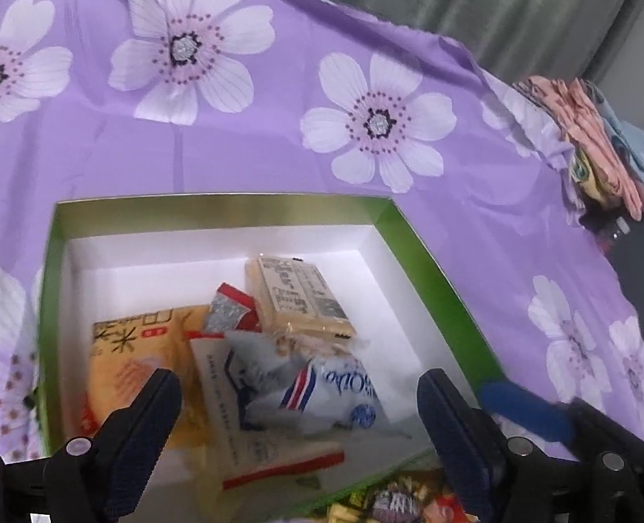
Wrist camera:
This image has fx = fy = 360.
Along the camera's viewing axis, how much farther is the surface at (459,136) than the purple flowered cloth at (199,150)?
A: 14.0 cm
B: 28.8 cm

A

what is distance of the surface at (405,239) to the camera
A: 48.0 cm
B: 29.9 cm

B

Depth-wise, which is further back, the surface at (387,340) or the surface at (230,126)?
A: the surface at (387,340)
B: the surface at (230,126)

B

distance from camera to the surface at (372,73)?
A: 86.1 cm
B: 47.3 cm

B

